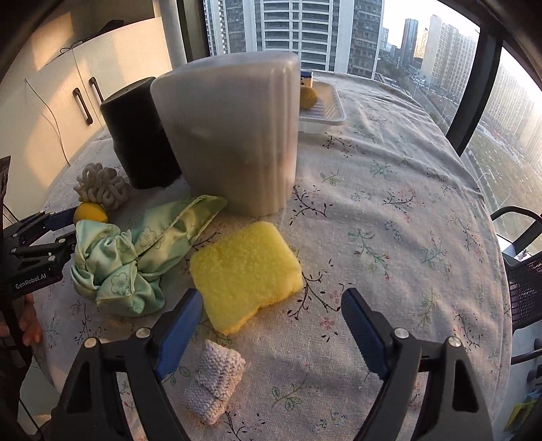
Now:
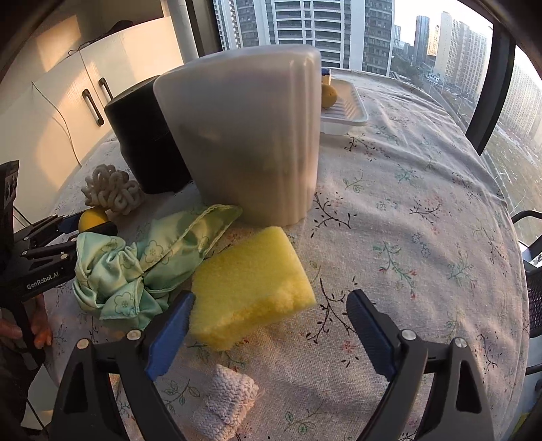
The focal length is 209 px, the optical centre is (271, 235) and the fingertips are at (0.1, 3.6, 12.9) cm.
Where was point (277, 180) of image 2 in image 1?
[258, 173]
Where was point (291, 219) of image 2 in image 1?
[271, 209]
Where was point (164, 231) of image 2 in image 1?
[158, 218]
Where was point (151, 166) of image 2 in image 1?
[142, 161]
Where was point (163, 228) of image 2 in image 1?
[156, 215]
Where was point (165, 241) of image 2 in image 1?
[158, 227]
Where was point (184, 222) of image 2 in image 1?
[175, 211]
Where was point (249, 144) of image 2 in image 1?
[234, 141]
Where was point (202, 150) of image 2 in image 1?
[194, 147]
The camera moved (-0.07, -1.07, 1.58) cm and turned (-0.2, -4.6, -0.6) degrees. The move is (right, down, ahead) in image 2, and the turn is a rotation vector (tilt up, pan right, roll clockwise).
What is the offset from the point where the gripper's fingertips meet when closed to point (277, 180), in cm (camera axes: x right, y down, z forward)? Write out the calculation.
Match in image 1: (258, 173)
Lens distortion: small
Without the rotation = (258, 173) rotated by (0.2, 4.6, 0.6) degrees = (275, 172)
Disparity in y = 172 − 180 = -8 px, too small to triangulate
Estimated depth ≈ 12.9 cm
Right of the camera = (x − centre x) × depth ÷ focal length = (277 − 271) × 12.9 ÷ 209 = 0.4 cm
Down from the camera = (y − centre y) × depth ÷ focal length = (180 − 235) × 12.9 ÷ 209 = -3.4 cm
From the fingertips = (right, down, depth) − fingertips = (0.4, -3.4, 12.9) − (0.1, 3.6, 12.9) = (0.3, -7.0, 0.0) cm
Between the fingers? no
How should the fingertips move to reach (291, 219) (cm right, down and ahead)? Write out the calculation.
Match in image 1: (271, 209)
Lens distortion: small
Without the rotation = (271, 209) rotated by (0.2, 4.6, 0.6) degrees = (288, 208)
Disparity in y = 208 − 219 = -11 px
Pixels from centre = 208 − 235 = -27 px
Depth = (focal length × move down − pixels from centre × move ahead) ÷ disparity = (209 × (-1.07) − (-27) × 1.58) ÷ (-11) = (-223.63 − (-42.66)) ÷ (-11) = -180.97 ÷ (-11) = 16.5 cm
Right of the camera = (x − centre x) × depth ÷ focal length = (291 − 271) × 16.5 ÷ 209 = 1.6 cm
Down from the camera = (y − centre y) × depth ÷ focal length = (219 − 235) × 16.5 ÷ 209 = -1.3 cm
From the fingertips = (right, down, depth) − fingertips = (1.6, -1.3, 16.5) − (0.1, 3.6, 12.9) = (1.5, -4.9, 3.6) cm
Between the fingers? no
